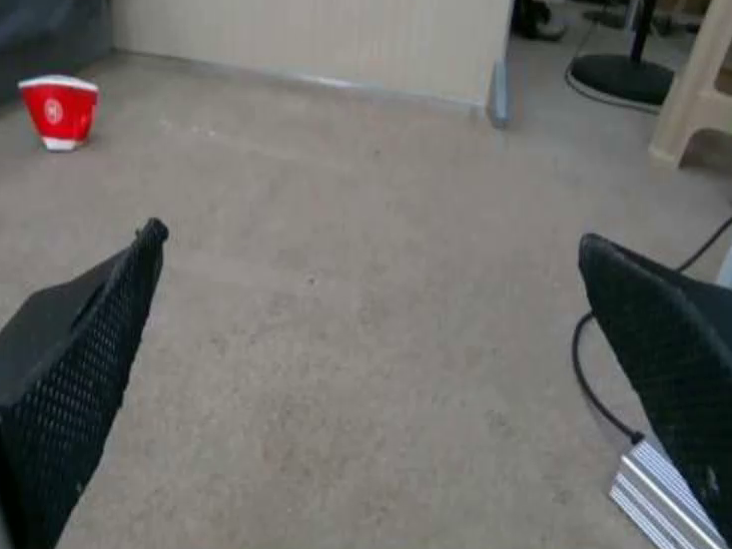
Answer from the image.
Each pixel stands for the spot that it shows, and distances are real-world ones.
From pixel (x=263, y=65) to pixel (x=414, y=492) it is 120 cm.
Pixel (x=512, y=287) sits 76 cm from the camera.
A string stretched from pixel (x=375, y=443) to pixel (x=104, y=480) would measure 26 cm.
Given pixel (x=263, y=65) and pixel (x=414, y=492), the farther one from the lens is pixel (x=263, y=65).
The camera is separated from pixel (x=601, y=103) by 158 cm.
